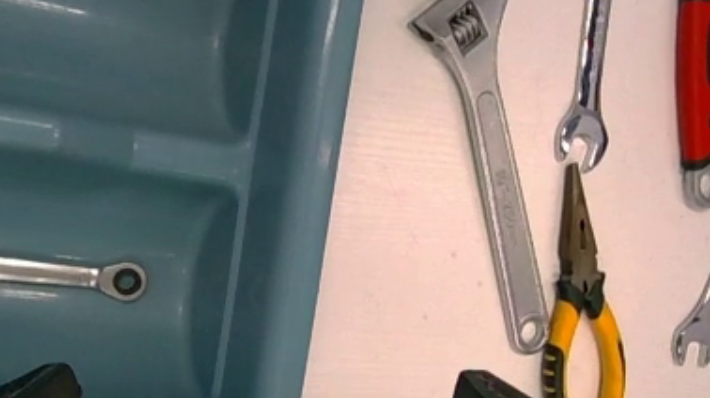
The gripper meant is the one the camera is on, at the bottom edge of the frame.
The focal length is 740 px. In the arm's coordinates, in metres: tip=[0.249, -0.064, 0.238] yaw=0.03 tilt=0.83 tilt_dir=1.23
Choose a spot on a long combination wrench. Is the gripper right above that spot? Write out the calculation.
Long combination wrench: at (699, 329)
Where the gripper would land: (118, 281)
Error right in the image ≈ 0.377 m
Error up in the image ≈ -0.046 m
Image right, in the arm's axes = (cos(yaw), sin(yaw)) = (cos(0.03), sin(0.03)) = (1.000, 0.030)
Image up, in the arm's axes = (-sin(yaw), cos(yaw)) = (-0.030, 1.000)
Move = error right × image right + error up × image up = 0.377 × (1.000, 0.030) + (-0.046) × (-0.030, 1.000) = (0.378, -0.035) m
New position = tip + move = (0.249, -0.064) + (0.378, -0.035) = (0.627, -0.099) m
Length of the move = √(0.378² + (-0.035)²) = 0.380 m
Lined up (within 0.02 m)? 0.380 ≥ 0.02, so no
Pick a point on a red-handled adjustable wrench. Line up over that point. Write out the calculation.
Red-handled adjustable wrench: at (707, 169)
Where the gripper would land: (118, 281)
Error right in the image ≈ 0.360 m
Error up in the image ≈ 0.058 m
Image right, in the arm's axes = (cos(yaw), sin(yaw)) = (cos(0.03), sin(0.03)) = (1.000, 0.030)
Image up, in the arm's axes = (-sin(yaw), cos(yaw)) = (-0.030, 1.000)
Move = error right × image right + error up × image up = 0.360 × (1.000, 0.030) + 0.058 × (-0.030, 1.000) = (0.358, 0.069) m
New position = tip + move = (0.249, -0.064) + (0.358, 0.069) = (0.607, 0.005) m
Length of the move = √(0.358² + 0.069²) = 0.365 m
Lined up before the move (within 0.02 m)? 0.365 ≥ 0.02, so no
